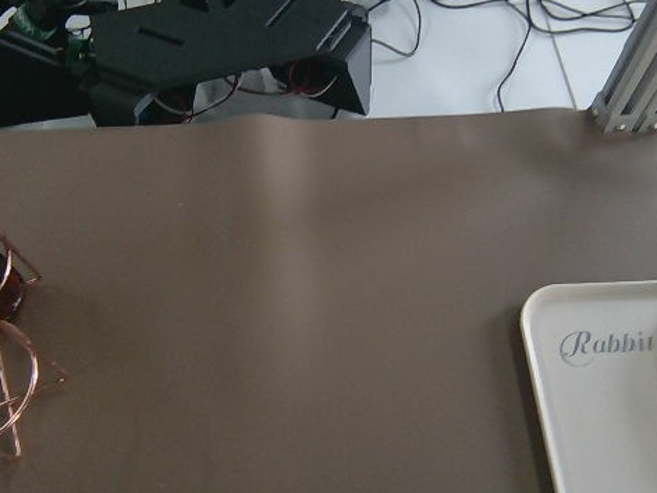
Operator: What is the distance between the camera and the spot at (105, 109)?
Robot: ~0.643 m
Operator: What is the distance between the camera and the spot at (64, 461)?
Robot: ~0.468 m
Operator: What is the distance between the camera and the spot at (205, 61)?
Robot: ~0.671 m
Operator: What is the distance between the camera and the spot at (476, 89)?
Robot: ~0.831 m
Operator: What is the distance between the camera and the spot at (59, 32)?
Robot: ~0.737 m
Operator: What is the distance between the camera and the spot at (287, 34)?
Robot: ~0.694 m
